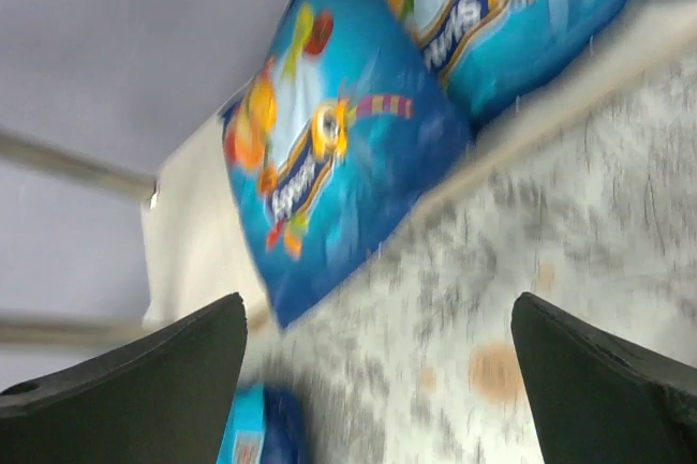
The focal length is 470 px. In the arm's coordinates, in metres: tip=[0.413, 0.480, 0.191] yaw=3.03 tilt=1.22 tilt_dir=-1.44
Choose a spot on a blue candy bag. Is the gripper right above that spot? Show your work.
Blue candy bag: at (346, 136)
Spot straight below the gripper: (538, 338)
Error right in the image: about -0.061 m
Error up in the image: about 0.107 m
Image right, in the arm's axes = (cos(yaw), sin(yaw)) = (cos(3.03), sin(3.03)) = (-0.994, 0.111)
Image up, in the arm's axes = (-sin(yaw), cos(yaw)) = (-0.111, -0.994)
Move = error right * image right + error up * image up = -0.061 * (-0.994, 0.111) + 0.107 * (-0.111, -0.994) = (0.049, -0.113) m
Target = tip + move = (0.413, 0.480) + (0.049, -0.113) = (0.462, 0.367) m
Distance to move = sqrt(0.049^2 + (-0.113)^2) = 0.123 m
Lined up (within 0.02 m)? 0.123 >= 0.02, so no
